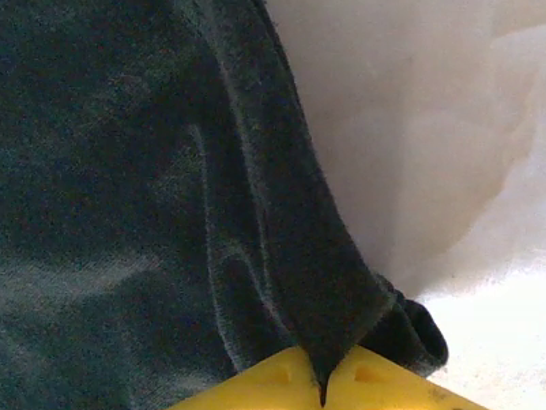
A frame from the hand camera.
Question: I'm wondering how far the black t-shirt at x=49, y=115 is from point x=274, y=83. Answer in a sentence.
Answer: Between point x=274, y=83 and the black t-shirt at x=49, y=115, the distance is 5.0 centimetres.

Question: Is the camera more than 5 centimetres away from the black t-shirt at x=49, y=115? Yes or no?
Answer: yes

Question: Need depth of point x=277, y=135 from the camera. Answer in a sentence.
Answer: The estimated depth of point x=277, y=135 from the camera is 9.4 centimetres.

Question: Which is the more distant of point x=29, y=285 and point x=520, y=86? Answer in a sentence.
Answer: When point x=29, y=285 and point x=520, y=86 are compared by camera distance, the farther is point x=29, y=285.

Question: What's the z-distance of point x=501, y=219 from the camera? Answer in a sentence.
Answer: From where the picture was taken, point x=501, y=219 is about 9.4 centimetres away.

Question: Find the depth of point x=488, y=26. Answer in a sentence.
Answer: Point x=488, y=26 appears at a camera distance of 8.2 centimetres.

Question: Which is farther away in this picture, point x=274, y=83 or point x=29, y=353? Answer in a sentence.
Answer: Of the pair point x=274, y=83 and point x=29, y=353, the one farther out is point x=29, y=353.

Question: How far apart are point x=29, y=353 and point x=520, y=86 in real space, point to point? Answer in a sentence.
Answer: Measured point to point, point x=29, y=353 and point x=520, y=86 are 13.0 centimetres apart.

